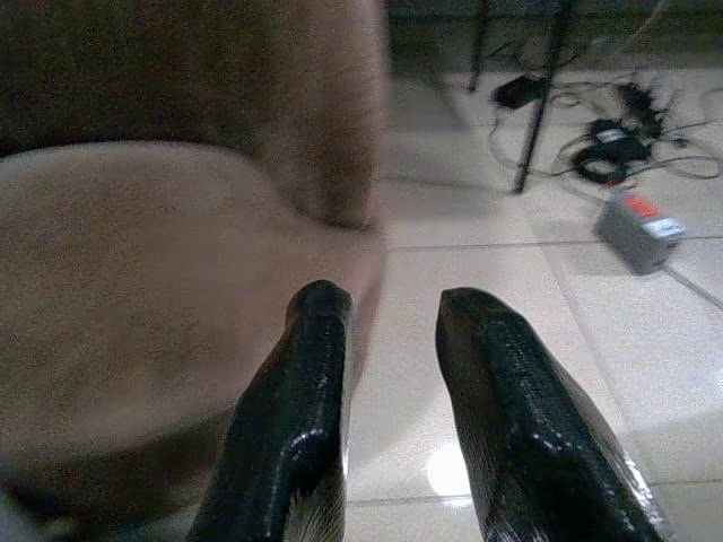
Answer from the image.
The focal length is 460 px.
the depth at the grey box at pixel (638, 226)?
98.0 cm

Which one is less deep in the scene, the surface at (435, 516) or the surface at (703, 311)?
the surface at (435, 516)

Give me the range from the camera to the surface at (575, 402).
6.1 cm

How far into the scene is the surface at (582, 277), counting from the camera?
101.6 cm

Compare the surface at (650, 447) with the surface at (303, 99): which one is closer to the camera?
the surface at (303, 99)

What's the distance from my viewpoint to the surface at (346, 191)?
55.6 cm

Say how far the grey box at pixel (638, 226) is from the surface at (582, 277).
15.7 cm

